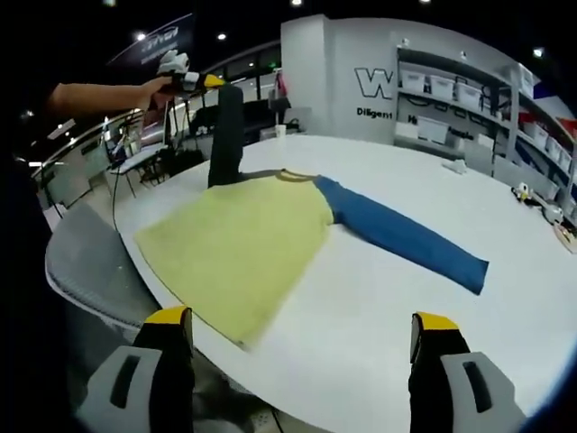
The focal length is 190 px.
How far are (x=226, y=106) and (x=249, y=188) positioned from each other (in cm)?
21.6

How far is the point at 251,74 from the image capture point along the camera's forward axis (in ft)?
9.824

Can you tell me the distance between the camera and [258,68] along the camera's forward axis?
112.45 inches

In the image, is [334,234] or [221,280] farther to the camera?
[334,234]

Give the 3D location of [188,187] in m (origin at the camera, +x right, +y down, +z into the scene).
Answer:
(-0.353, -0.123, 0.531)

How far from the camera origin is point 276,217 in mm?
352

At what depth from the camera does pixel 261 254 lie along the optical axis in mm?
274

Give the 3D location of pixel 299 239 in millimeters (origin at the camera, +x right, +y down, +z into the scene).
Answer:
(1, 22, 298)

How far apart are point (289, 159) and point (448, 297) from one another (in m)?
0.653

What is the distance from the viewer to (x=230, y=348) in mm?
157

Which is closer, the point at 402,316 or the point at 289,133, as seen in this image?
the point at 402,316

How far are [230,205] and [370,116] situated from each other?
2.595 m

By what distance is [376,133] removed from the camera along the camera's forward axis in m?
2.296

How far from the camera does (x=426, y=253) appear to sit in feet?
0.829

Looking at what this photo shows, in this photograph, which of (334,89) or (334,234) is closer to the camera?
(334,234)

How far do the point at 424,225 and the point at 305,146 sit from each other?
71.2cm

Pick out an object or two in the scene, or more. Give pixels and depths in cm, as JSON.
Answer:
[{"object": "yellow shirt", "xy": [236, 243], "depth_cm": 29.7}, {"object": "white tabletop", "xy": [380, 308], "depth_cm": 19.1}, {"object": "dark sleeve", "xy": [225, 135], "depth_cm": 41.0}]

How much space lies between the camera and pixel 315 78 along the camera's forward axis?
202.6cm
